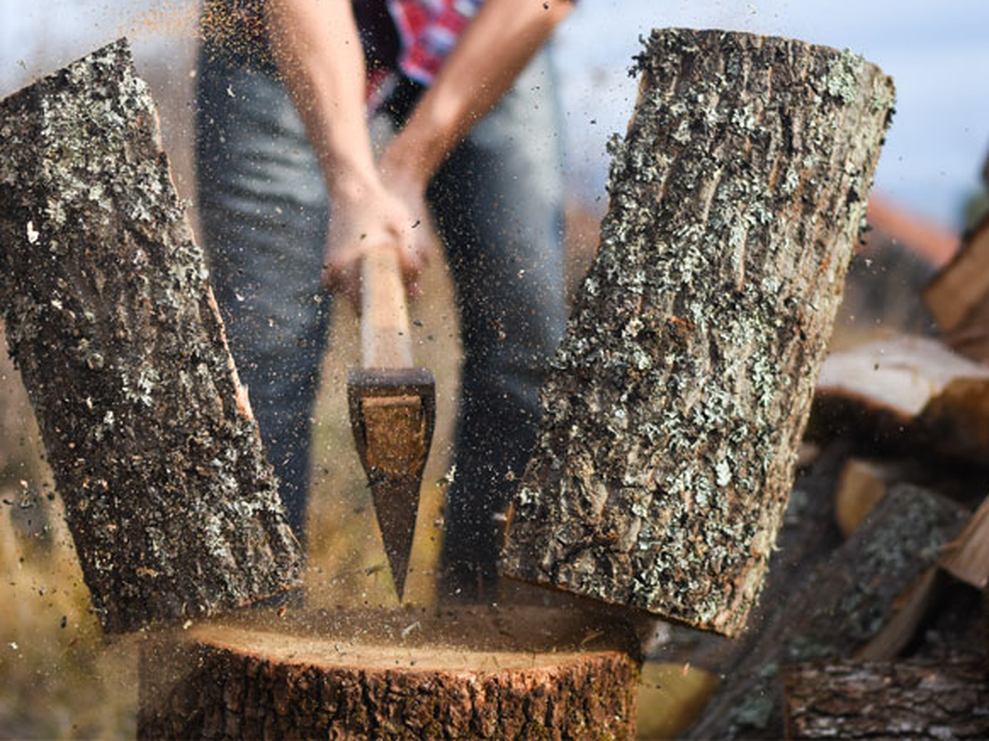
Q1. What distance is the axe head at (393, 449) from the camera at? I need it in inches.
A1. about 44.0 inches

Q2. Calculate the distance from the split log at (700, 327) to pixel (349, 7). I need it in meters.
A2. about 0.360 meters

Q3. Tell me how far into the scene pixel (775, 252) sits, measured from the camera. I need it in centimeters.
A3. about 109.8 centimeters

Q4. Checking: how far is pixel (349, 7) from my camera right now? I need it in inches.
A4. about 46.5 inches

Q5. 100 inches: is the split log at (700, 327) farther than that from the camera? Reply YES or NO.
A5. NO

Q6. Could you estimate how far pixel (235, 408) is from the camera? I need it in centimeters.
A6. about 109.4 centimeters

